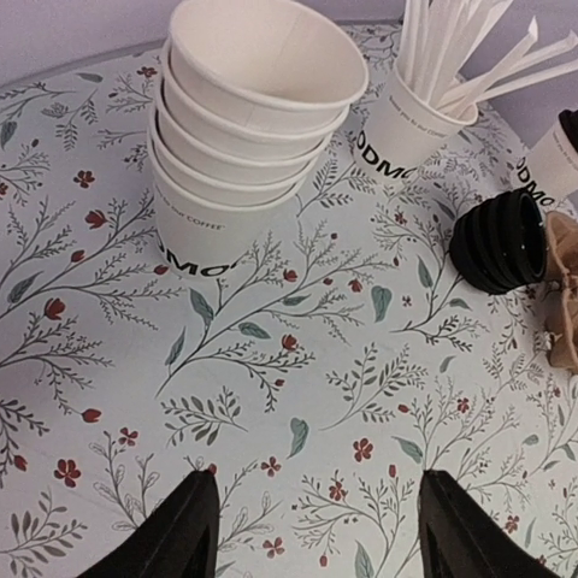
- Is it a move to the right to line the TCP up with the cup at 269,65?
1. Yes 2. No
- 2
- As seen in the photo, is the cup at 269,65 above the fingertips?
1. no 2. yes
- 2
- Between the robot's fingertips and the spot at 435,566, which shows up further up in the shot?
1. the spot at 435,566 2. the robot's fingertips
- 2
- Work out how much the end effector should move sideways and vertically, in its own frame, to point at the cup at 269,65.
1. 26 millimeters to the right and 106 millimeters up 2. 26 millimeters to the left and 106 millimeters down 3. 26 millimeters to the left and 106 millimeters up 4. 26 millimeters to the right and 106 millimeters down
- 3
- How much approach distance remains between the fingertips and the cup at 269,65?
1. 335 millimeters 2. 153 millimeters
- 2
